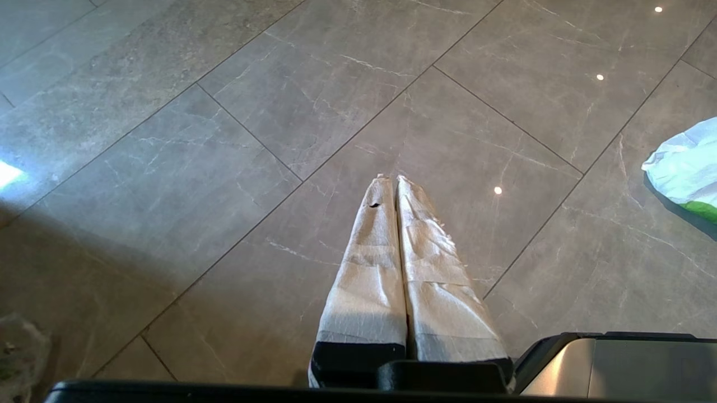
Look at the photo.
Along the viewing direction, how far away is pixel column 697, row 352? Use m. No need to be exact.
approximately 0.40 metres

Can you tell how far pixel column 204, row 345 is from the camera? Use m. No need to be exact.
approximately 0.66 metres

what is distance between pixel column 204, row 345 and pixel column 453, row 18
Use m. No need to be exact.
approximately 0.93 metres

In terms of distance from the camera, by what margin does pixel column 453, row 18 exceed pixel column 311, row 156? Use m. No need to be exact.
approximately 0.13 metres

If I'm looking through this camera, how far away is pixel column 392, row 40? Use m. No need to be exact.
approximately 0.90 metres

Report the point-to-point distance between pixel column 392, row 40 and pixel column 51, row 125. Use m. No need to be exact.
approximately 0.82 metres

